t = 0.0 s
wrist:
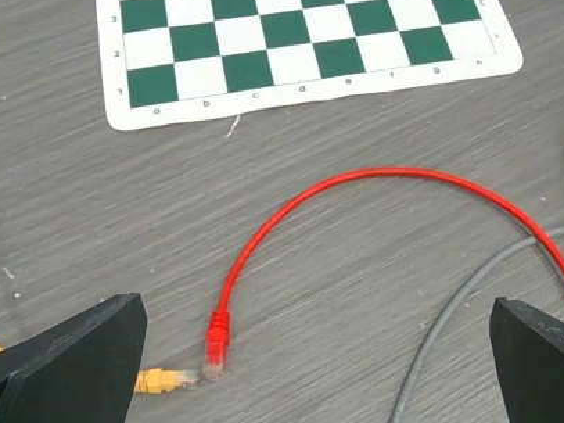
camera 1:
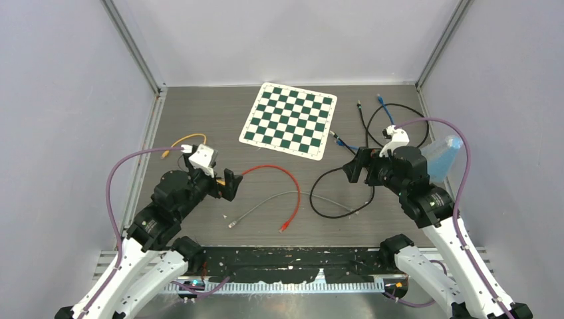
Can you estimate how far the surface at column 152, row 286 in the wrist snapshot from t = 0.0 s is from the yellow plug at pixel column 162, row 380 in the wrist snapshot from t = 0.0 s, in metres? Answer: 0.066
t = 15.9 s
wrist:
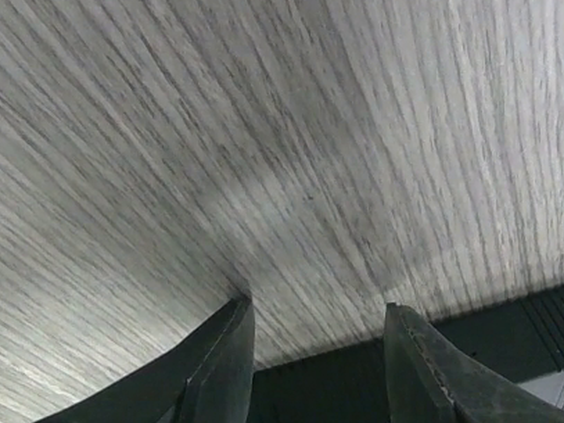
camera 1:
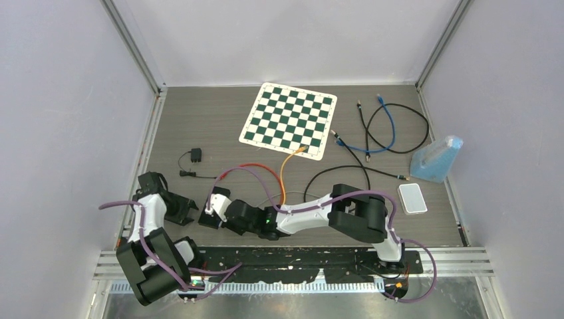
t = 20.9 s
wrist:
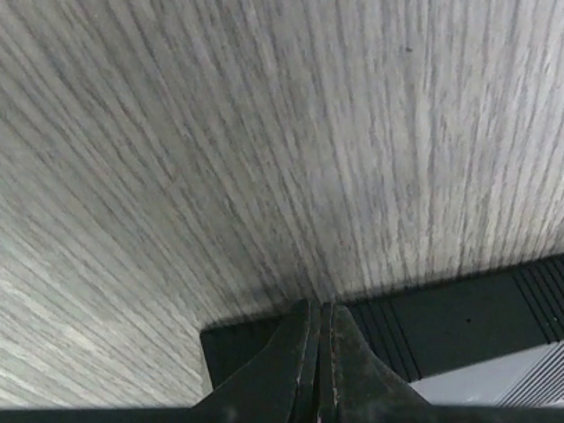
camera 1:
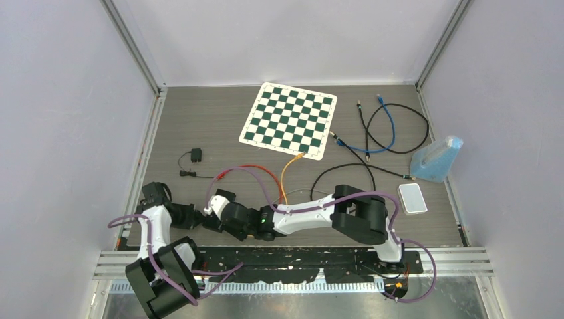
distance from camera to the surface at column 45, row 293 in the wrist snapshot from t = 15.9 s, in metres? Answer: 0.132
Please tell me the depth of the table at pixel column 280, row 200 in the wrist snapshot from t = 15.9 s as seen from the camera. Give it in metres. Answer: 0.127
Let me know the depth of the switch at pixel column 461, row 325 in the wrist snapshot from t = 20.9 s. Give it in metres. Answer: 0.157
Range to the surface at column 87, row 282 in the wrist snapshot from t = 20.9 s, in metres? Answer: 0.122
